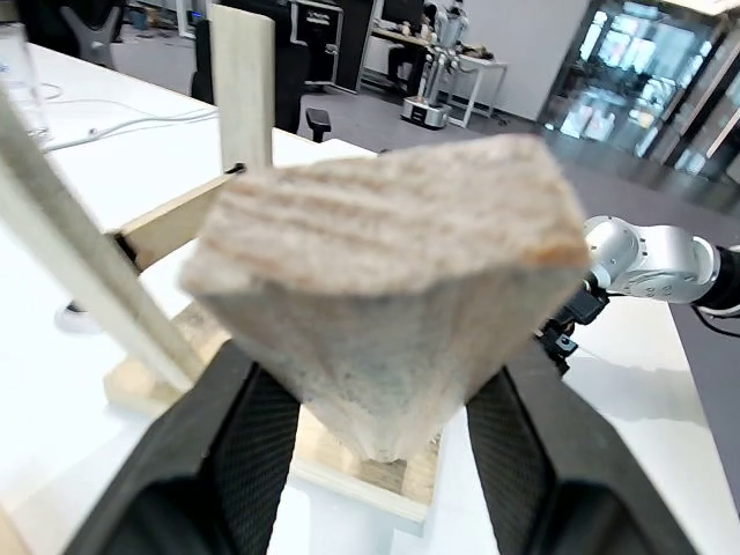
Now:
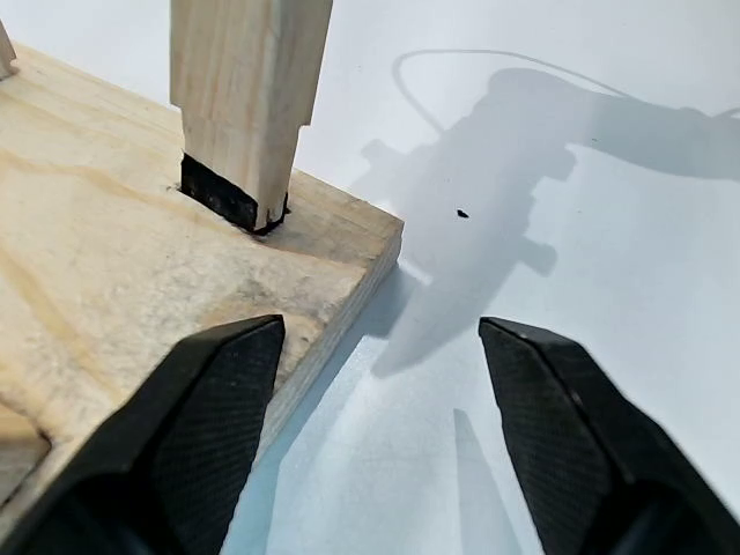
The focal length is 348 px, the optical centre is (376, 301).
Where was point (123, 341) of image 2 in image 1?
[360, 461]
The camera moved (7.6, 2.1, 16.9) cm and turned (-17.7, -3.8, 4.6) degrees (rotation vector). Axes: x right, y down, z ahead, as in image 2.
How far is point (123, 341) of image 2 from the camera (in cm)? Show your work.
In image 1: (360, 461)
Lens distortion: small
Without the rotation = (360, 461) rotated by (17.7, 3.8, -4.6) degrees = (391, 344)
Parallax in x = 391 - 123 = 268 px
Pixels from centre = 391 - 376 = 15 px
Depth = (focal length * move right - pixels from centre * move ahead) / parallax = (348 * 7.6 - 15 * 16.9) / 268 = (2644.8 - 253.5) / 268 = 2391.3 / 268 = 8.9 cm
